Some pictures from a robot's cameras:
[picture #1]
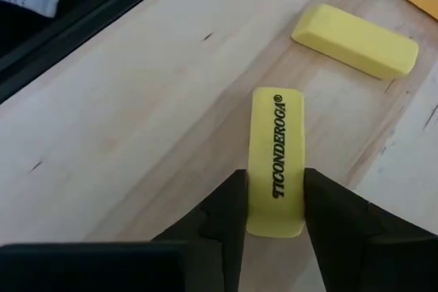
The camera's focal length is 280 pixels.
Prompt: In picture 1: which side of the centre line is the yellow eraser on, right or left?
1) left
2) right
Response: 2

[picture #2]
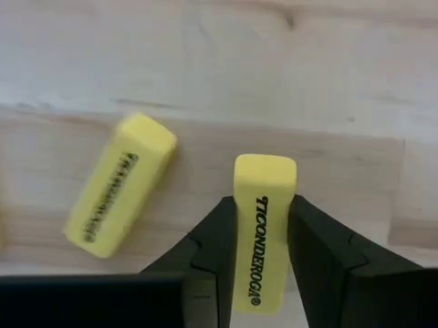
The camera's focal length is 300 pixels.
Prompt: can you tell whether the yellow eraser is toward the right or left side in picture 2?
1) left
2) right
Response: 1

